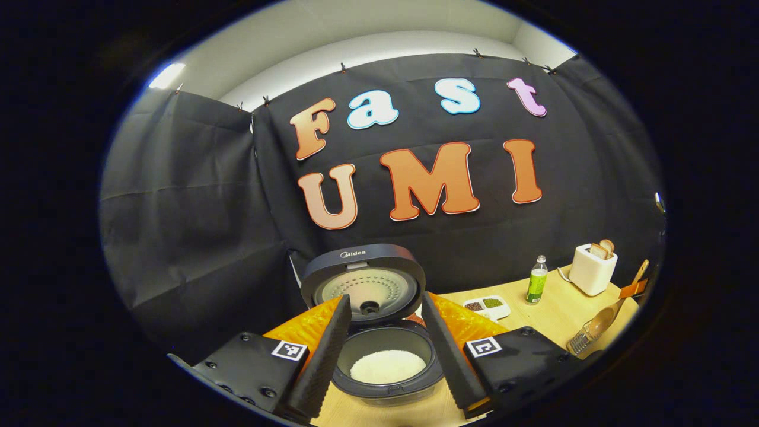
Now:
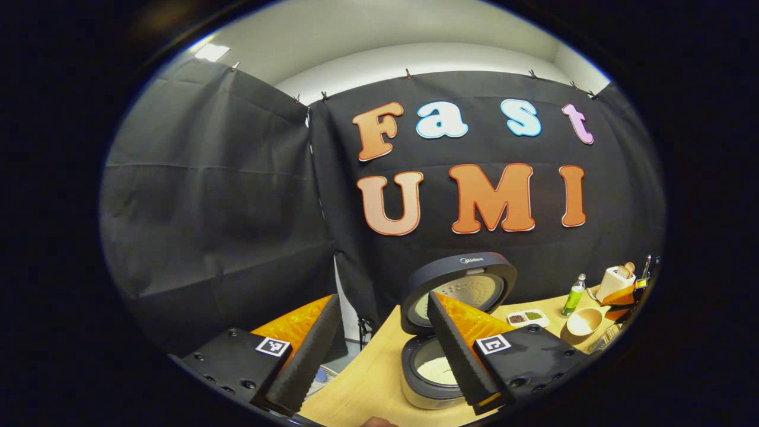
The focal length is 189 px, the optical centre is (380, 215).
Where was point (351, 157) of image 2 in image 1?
[290, 157]
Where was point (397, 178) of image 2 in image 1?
[332, 172]
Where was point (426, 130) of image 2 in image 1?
[357, 121]
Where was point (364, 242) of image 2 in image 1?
[317, 239]
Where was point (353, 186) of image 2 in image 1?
[296, 185]
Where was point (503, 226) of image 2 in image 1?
[444, 209]
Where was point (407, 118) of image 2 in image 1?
[338, 112]
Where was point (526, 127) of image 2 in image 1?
[462, 105]
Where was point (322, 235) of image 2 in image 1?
[275, 236]
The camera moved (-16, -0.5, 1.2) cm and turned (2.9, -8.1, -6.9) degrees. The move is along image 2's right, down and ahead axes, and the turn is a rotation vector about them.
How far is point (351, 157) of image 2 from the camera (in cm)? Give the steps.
Match in image 1: (290, 157)
Lens distortion: too large to triangulate
Estimated depth ~ 102.0 cm
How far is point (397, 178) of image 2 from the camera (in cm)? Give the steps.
Match in image 1: (332, 172)
Lens distortion: too large to triangulate
Estimated depth ~ 89.9 cm
